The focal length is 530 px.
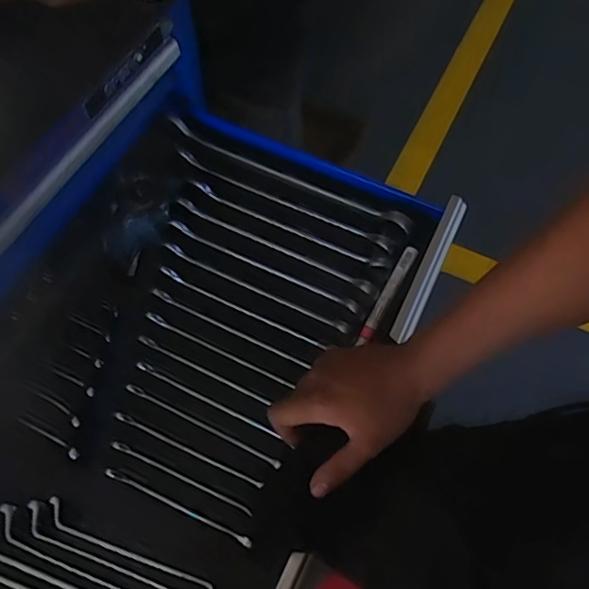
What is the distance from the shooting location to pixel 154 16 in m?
0.567

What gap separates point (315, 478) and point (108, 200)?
0.406m

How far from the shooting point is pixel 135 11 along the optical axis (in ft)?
1.832

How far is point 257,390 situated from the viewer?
1.730 ft

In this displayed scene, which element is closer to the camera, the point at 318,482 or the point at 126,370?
the point at 318,482

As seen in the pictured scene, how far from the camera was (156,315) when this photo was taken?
1.819 ft

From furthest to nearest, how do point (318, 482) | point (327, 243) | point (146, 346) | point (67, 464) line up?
point (327, 243), point (146, 346), point (67, 464), point (318, 482)

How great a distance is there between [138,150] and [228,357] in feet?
0.944

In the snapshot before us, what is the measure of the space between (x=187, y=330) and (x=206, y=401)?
8.0 cm

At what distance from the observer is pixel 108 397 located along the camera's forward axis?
1.701ft

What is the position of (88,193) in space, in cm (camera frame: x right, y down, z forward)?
(-24.2, -11.9, 63.1)

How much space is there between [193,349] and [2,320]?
202mm

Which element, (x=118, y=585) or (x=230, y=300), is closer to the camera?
(x=118, y=585)

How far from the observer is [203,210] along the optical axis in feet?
2.039

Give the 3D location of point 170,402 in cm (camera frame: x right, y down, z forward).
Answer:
(-12.2, 10.6, 52.0)

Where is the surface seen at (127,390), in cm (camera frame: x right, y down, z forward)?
(-16.4, 9.4, 52.0)

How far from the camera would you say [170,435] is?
0.505 metres

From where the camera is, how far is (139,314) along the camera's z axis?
0.556m

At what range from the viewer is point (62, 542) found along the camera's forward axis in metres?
0.462

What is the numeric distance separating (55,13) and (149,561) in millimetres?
531

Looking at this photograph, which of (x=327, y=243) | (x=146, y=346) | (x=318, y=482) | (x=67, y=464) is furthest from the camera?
(x=327, y=243)

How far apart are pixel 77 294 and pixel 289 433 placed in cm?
28.9
